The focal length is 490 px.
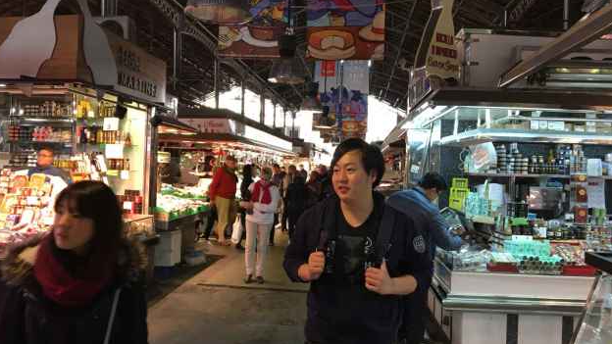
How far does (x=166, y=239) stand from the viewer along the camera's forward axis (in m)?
7.22

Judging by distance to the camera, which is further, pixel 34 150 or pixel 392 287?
pixel 34 150

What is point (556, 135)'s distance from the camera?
5354mm

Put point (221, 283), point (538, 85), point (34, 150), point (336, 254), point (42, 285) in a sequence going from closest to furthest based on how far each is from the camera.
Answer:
point (42, 285), point (336, 254), point (538, 85), point (34, 150), point (221, 283)

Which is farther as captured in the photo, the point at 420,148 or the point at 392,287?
the point at 420,148

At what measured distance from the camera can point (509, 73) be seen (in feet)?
11.2

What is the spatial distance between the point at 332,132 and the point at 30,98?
40.7 feet

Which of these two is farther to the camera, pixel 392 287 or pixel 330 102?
pixel 330 102

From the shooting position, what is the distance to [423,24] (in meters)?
15.8

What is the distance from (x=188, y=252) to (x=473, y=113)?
16.6 feet

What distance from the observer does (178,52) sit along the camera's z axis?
9.16 metres

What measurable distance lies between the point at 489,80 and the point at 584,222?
82.3 inches

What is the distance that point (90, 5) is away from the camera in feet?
49.1

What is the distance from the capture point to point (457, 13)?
1313cm

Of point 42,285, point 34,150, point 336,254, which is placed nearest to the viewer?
point 42,285

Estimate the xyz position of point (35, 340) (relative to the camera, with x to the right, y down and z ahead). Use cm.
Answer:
(-96, 60, 174)

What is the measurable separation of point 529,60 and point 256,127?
36.0 feet

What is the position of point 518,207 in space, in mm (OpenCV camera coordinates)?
(2457, 409, 5663)

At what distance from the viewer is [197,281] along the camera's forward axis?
6980mm

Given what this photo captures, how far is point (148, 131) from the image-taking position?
662 centimetres

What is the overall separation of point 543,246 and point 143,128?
5.07 meters

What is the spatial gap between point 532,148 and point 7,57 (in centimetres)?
580

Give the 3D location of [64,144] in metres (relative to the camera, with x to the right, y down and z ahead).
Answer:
(-2.75, -0.31, 5.54)
